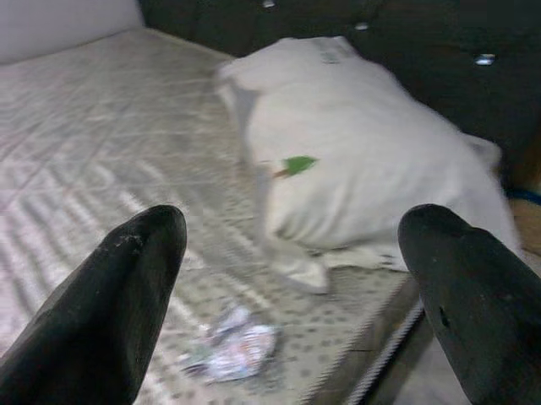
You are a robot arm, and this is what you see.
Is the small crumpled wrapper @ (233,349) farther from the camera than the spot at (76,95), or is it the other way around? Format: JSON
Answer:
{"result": "spot at (76,95)"}
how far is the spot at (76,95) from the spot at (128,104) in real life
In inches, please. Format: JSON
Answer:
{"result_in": 6.6}
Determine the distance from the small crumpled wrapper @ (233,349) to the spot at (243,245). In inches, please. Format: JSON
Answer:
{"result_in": 6.8}
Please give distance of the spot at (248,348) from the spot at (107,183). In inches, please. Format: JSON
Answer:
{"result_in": 16.9}
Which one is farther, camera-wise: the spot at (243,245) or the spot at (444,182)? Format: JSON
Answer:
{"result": "spot at (243,245)"}
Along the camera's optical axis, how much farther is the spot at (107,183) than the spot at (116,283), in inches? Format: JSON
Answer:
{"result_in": 22.4}
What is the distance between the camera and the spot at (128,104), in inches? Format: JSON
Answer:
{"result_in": 33.8}
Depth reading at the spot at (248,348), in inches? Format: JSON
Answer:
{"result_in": 14.8}
